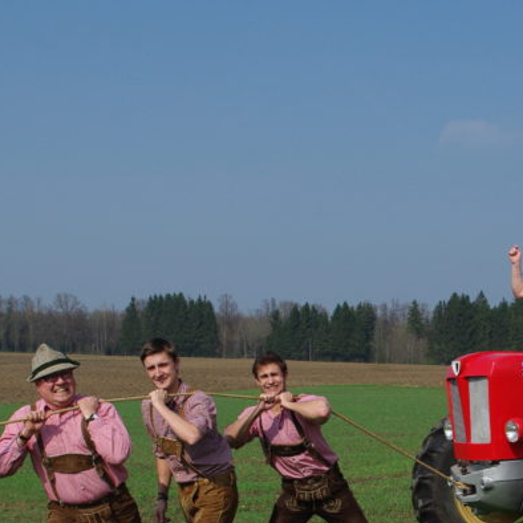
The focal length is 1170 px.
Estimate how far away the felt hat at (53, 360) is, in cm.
572.0
